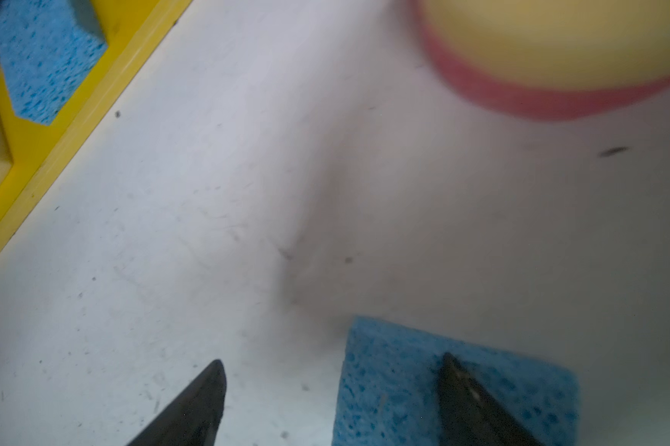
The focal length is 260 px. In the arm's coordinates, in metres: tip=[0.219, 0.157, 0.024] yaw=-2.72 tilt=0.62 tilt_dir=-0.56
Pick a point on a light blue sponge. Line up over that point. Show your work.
Light blue sponge: pixel (403, 395)
Spot straight below the gripper: (339, 363)
Offset right in the image ~ 0.024 m
Offset up in the image ~ -0.007 m
Image right, in the arm's axes = (cos(yaw), sin(yaw)) = (cos(-2.72), sin(-2.72)) = (-0.912, -0.409)
Image up, in the arm's axes = (-sin(yaw), cos(yaw)) = (0.409, -0.912)
Move = offset right * image right + offset up * image up = 0.024 * (-0.912, -0.409) + (-0.007) * (0.409, -0.912) = (-0.025, -0.003) m
Target = tip + move = (0.219, 0.157) + (-0.025, -0.003) = (0.194, 0.154) m
Length of the move = sqrt((-0.025)**2 + (-0.003)**2) = 0.025 m
Lined up already (within 0.02 m)? 0.025 >= 0.02, so no
